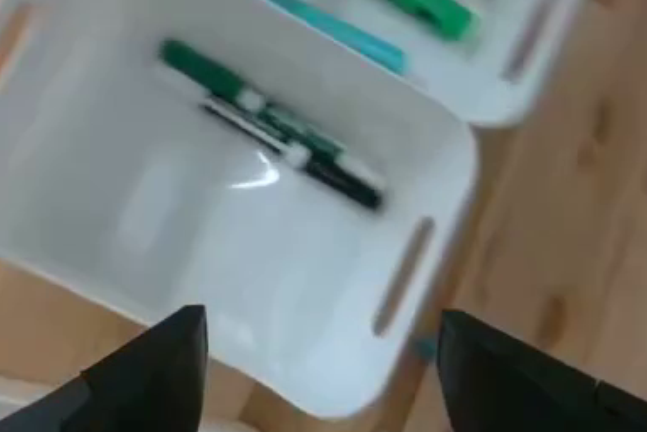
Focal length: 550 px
the green marker horizontal side vs hand - left
tool tip to the green marker along axis - 0.19 m
